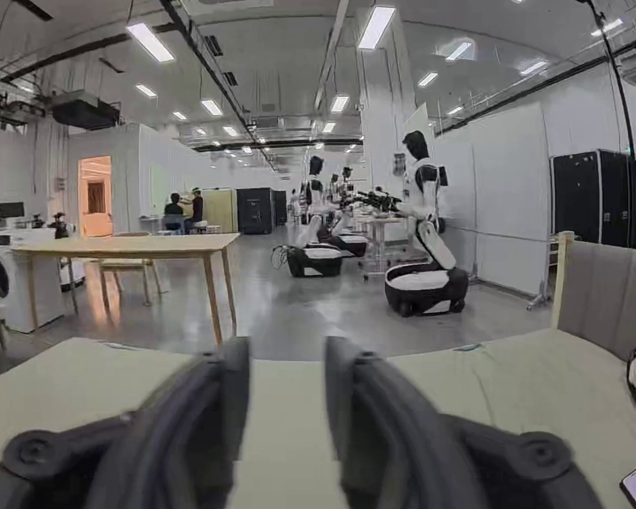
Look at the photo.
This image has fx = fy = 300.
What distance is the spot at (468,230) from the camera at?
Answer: ~3.16 metres
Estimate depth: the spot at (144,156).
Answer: ~5.88 metres
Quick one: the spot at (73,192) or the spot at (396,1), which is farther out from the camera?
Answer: The spot at (73,192)
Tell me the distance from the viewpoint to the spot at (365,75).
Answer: ~5.29 metres
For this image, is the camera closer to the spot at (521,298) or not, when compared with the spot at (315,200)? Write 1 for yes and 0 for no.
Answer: 1
